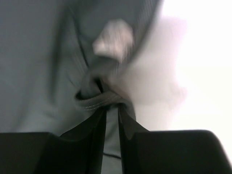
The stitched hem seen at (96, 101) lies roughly 1.9 cm from the fingertips.
